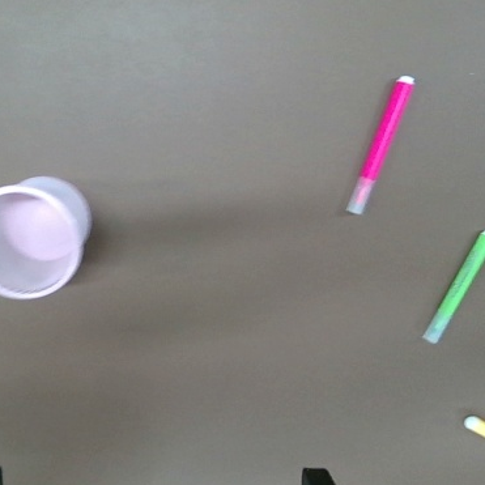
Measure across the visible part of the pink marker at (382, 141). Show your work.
Actual size ≈ 13.2 cm
Opposite edges: (354, 214), (408, 76)
Apparent size = √((408 − 354)² + (214 − 76)²) = 148 px
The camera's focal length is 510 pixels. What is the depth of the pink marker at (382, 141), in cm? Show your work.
Distance = focal length × actual size ÷ apparent size = 510 × 13.2 ÷ 148 = 45.5 cm
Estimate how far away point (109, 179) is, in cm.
47.1
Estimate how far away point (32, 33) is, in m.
0.422
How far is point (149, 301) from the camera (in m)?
0.518
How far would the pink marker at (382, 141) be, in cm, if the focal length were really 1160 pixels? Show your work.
Distance = focal length × actual size ÷ apparent size = 1160 × 13.2 ÷ 148 = 103.5 cm
